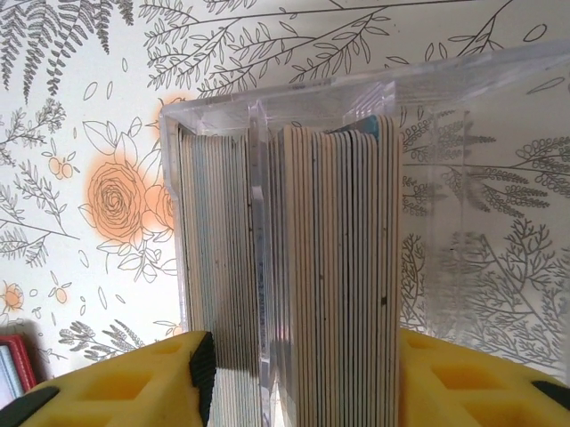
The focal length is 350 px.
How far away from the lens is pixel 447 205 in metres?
0.121

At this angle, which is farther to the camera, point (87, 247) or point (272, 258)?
point (87, 247)

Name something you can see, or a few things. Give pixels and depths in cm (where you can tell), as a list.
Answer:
- credit cards (338, 250): 6.8 cm
- clear box (463, 178)

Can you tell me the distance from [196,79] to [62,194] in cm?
10.8

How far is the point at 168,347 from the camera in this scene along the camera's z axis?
7.9 cm

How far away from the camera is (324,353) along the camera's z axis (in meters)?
0.069

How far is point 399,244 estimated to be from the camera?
6.7cm

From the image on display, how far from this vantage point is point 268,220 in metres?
0.073

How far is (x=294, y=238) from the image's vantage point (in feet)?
0.219

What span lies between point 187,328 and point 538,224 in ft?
0.369

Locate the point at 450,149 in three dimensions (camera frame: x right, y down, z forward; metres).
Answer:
(0.055, -0.022, 0.118)

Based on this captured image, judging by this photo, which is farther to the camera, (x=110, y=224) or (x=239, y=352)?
(x=110, y=224)

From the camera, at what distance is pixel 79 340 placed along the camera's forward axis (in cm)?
20.6

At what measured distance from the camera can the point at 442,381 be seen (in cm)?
7.0

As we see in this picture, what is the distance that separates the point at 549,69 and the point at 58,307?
0.864 feet

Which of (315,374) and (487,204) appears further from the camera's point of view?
(487,204)

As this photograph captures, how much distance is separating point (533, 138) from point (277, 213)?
0.301ft

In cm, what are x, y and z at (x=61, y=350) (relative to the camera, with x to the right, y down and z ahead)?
(-14.1, 8.5, 21.4)
